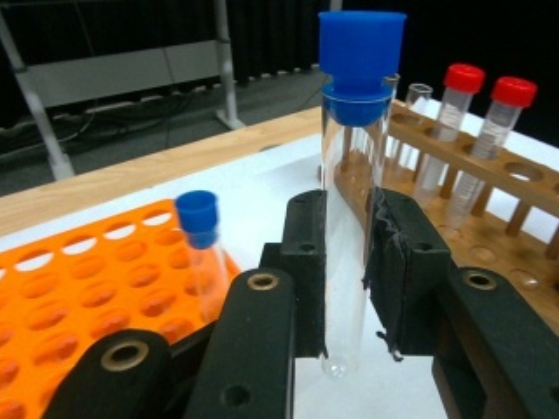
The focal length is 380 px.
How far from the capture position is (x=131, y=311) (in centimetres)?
18.8

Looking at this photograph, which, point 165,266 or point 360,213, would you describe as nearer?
point 360,213

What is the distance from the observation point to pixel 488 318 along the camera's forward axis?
5.8 cm

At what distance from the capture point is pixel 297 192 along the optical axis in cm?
34.9

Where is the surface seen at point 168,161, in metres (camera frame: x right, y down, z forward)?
(-0.122, -0.054, 0.436)

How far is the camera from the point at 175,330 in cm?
18.1

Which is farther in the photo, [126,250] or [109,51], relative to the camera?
[109,51]

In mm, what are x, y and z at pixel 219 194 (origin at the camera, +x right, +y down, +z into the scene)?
(-53, -13, 348)

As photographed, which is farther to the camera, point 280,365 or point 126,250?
point 126,250

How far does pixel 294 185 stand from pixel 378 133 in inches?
11.50

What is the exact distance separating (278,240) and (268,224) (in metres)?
0.022

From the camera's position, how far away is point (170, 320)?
183 millimetres

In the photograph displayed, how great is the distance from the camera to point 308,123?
1.679ft

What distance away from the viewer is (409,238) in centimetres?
7.5

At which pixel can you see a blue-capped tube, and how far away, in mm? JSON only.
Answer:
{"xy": [350, 175], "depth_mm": 70}

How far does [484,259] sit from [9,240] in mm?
353

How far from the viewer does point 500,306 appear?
0.060 m

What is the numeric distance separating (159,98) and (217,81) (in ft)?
1.108
